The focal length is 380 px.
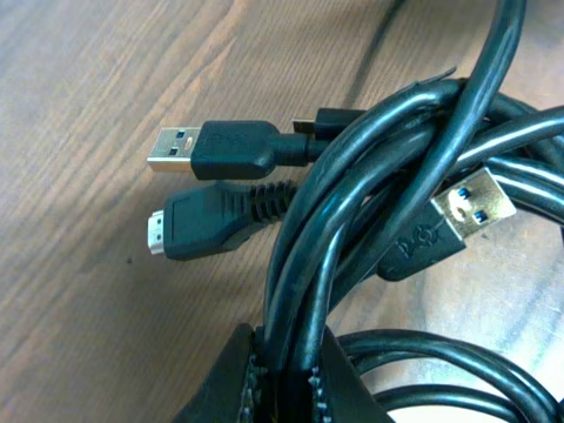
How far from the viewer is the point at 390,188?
0.079m

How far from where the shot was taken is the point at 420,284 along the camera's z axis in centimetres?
21.8

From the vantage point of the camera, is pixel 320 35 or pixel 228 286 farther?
pixel 320 35

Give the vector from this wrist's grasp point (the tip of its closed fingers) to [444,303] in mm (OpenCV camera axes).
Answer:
(91, 18, 117)

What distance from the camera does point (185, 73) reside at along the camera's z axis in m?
0.299

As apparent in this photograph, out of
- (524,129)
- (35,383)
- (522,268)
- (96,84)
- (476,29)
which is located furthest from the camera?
(96,84)

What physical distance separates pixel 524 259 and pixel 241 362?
0.669ft

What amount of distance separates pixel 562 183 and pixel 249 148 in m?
0.090

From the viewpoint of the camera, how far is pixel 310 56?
28.3 centimetres

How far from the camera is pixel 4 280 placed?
0.871ft

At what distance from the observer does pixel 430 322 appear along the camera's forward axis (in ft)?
0.689

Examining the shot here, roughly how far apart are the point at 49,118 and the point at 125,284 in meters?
0.160

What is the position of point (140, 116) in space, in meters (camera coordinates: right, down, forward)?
(-0.108, -0.072, 0.292)

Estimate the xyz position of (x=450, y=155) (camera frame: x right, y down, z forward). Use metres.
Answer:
(0.032, -0.011, 0.073)

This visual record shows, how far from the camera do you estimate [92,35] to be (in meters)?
0.330

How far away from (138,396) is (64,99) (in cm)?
23.8

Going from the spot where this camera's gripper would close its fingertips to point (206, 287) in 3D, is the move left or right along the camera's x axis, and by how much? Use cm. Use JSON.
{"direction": "left", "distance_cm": 4.8}

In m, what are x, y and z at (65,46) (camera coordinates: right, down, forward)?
(-0.188, -0.144, 0.332)

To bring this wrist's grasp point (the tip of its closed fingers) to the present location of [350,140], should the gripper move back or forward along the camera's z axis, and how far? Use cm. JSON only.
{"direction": "back", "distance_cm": 1.8}

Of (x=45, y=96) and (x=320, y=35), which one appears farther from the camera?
(x=45, y=96)

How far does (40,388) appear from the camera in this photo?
9.29 inches

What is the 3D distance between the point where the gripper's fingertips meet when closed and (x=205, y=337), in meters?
0.147

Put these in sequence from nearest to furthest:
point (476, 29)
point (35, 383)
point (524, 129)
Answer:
point (524, 129)
point (35, 383)
point (476, 29)

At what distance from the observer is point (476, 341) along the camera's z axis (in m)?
0.203

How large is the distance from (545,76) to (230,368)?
0.281 metres

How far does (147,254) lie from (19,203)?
0.383 feet

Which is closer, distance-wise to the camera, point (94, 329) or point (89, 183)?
point (94, 329)
